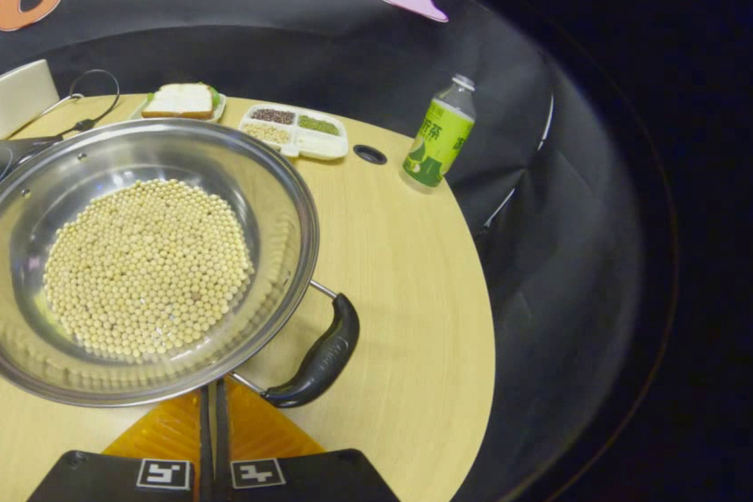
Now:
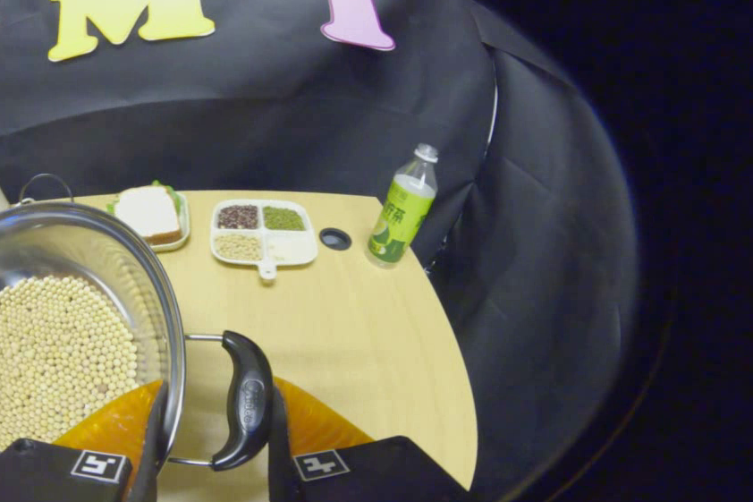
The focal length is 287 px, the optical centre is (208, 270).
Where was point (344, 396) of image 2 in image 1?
[347, 291]
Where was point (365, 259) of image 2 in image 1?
[398, 178]
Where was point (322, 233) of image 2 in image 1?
[357, 147]
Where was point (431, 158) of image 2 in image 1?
[469, 86]
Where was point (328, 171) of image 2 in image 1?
[379, 113]
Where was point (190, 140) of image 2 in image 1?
[244, 61]
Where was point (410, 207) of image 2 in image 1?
[446, 124]
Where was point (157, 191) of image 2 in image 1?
[199, 87]
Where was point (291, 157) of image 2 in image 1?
[343, 92]
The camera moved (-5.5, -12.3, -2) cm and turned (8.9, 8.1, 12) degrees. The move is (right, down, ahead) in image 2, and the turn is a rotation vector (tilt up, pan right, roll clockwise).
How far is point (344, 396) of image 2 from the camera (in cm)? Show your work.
Match in image 1: (347, 291)
Lens distortion: too large to triangulate
Depth by eye ≈ 26.3 cm
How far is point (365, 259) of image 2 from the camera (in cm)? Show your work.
Match in image 1: (398, 178)
Lens distortion: too large to triangulate
Depth by eye ≈ 40.4 cm
